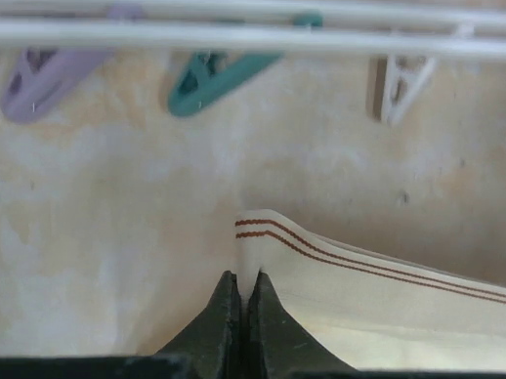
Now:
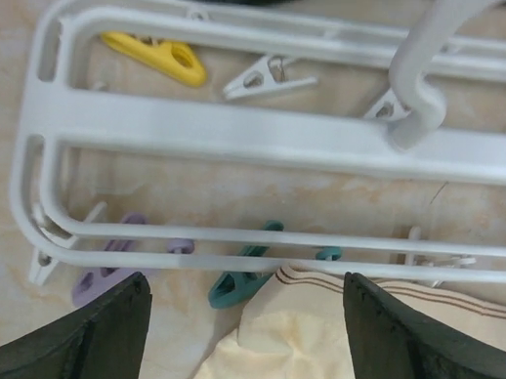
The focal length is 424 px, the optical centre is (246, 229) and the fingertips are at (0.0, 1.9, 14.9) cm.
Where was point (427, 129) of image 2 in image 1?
out of view
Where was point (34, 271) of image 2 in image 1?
out of view
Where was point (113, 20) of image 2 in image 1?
out of view
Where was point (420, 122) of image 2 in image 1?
out of view
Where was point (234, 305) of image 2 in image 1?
[199, 110]
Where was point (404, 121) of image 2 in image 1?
out of view
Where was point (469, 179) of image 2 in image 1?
out of view
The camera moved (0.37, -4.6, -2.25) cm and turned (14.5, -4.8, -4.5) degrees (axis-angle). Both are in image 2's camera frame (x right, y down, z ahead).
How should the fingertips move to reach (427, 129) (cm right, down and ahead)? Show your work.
Same point in image 1: out of view, so can't triangulate
Depth ≈ 18.4 cm
Right of the camera = (x − centre x) × depth ÷ focal length = (427 − 246) × 18.4 ÷ 424 = 7.9 cm
Down from the camera = (y − centre y) × depth ÷ focal length = (129 − 229) × 18.4 ÷ 424 = -4.3 cm
Offset = (right, down, depth) − fingertips = (7.9, -4.3, 18.4) − (0.0, 1.9, 14.9) = (7.9, -6.2, 3.5) cm
Between the fingers? no
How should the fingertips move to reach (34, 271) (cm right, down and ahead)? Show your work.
Same point in image 1: out of view, so can't triangulate
Depth ≈ 21.1 cm
Right of the camera = (x − centre x) × depth ÷ focal length = (34 − 246) × 21.1 ÷ 424 = -10.6 cm
Down from the camera = (y − centre y) × depth ÷ focal length = (271 − 229) × 21.1 ÷ 424 = 2.1 cm
Offset = (right, down, depth) − fingertips = (-10.6, 2.1, 21.1) − (0.0, 1.9, 14.9) = (-10.6, 0.2, 6.2) cm
Between the fingers? no
